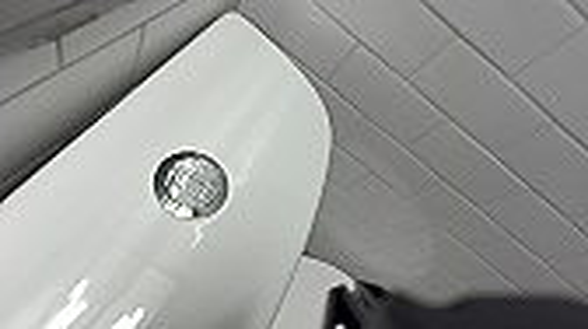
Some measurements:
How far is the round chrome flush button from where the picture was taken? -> 247 mm
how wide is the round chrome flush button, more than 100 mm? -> no
